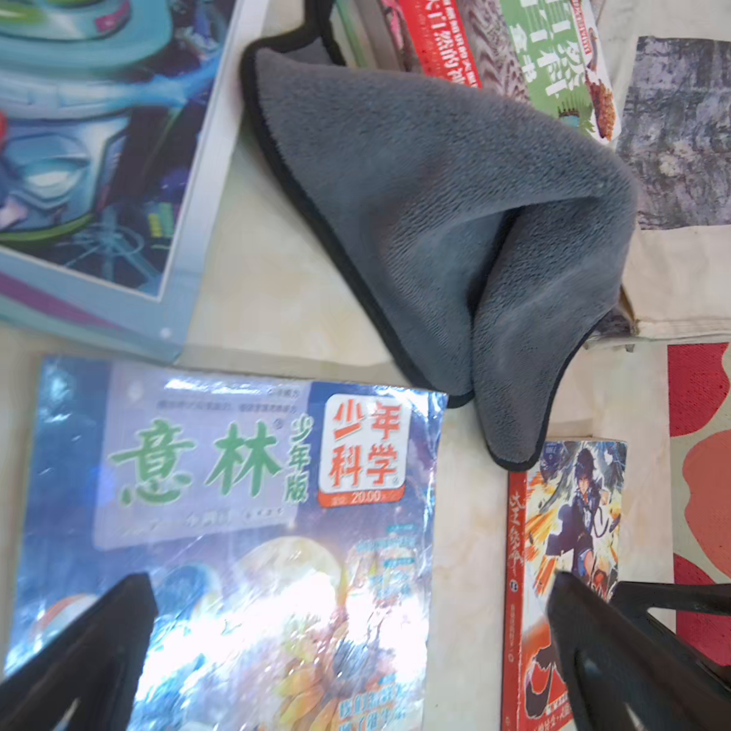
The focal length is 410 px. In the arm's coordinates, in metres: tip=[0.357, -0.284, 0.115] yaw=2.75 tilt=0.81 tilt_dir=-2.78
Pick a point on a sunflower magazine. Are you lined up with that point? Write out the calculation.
Sunflower magazine: at (229, 505)
Where the gripper would land, going straight down: (211, 497)
Offset right in the image ≈ 0.007 m
Offset up in the image ≈ -0.005 m
Image right, in the arm's axes = (cos(yaw), sin(yaw)) = (cos(2.75), sin(2.75)) = (-0.924, 0.382)
Image up, in the arm's axes = (-sin(yaw), cos(yaw)) = (-0.382, -0.924)
Move = offset right × image right + offset up × image up = 0.007 × (-0.924, 0.382) + (-0.005) × (-0.382, -0.924) = (-0.005, 0.007) m
Goal = tip + move = (0.357, -0.284) + (-0.005, 0.007) = (0.352, -0.277) m
Distance to move = √((-0.005)² + 0.007²) = 0.009 m
Lined up (within 0.02 m)? 0.009 < 0.02, so yes
